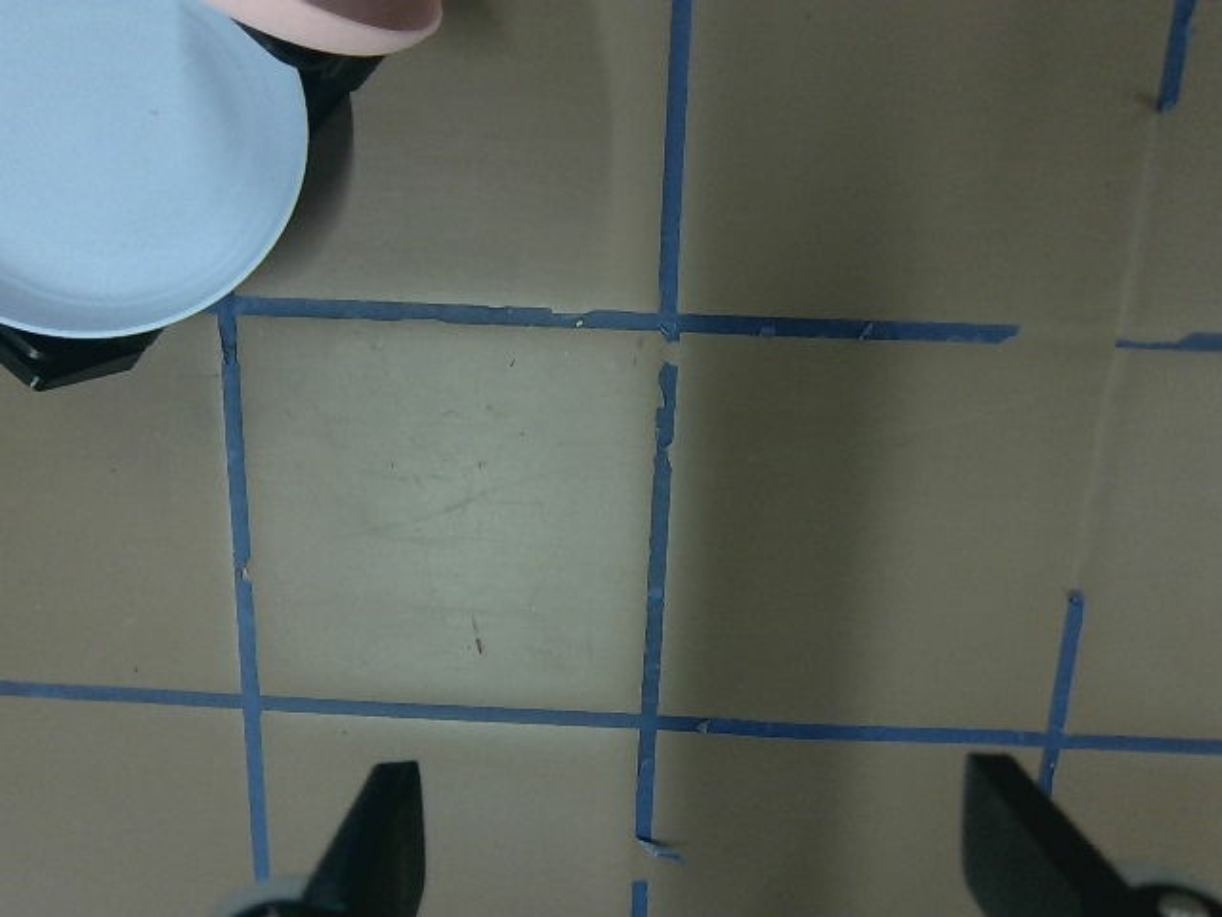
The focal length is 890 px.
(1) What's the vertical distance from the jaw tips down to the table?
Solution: The tips are 13.3 inches up.
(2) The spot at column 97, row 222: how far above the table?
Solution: It's 1.0 inches up.
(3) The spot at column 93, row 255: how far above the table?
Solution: It's 1.2 inches up.
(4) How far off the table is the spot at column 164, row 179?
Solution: It's 0.7 inches up.
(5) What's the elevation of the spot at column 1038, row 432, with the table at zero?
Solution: It's 0.0 inches up.
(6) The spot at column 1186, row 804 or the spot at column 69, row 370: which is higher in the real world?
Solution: The spot at column 69, row 370 is higher.
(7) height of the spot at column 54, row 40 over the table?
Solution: It's 0.7 inches up.
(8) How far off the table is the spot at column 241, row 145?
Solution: Its height is 0.8 inches.
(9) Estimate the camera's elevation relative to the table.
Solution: The camera is at 18.9 inches.
